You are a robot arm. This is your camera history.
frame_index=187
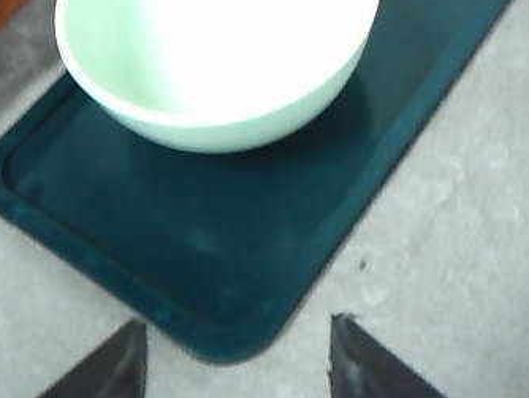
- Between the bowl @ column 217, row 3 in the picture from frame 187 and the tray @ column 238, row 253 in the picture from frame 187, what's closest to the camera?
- The tray
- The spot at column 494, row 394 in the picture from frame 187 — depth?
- Roughly 26.4 centimetres
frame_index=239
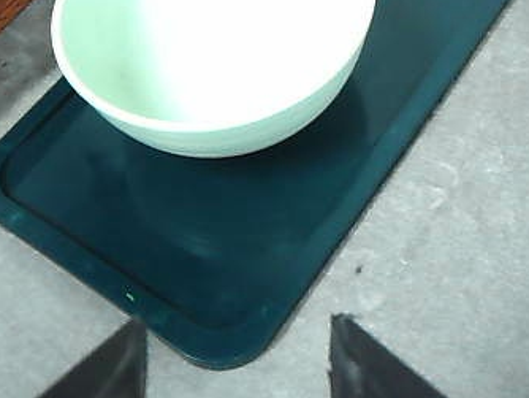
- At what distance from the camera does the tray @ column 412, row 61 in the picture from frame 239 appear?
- Roughly 33.7 centimetres
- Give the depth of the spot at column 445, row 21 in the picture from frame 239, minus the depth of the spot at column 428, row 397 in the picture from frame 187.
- 24.9 centimetres
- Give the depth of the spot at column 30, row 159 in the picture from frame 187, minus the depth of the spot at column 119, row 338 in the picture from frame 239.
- 21.8 centimetres
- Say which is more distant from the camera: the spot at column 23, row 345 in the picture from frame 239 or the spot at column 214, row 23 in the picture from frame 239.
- The spot at column 214, row 23 in the picture from frame 239
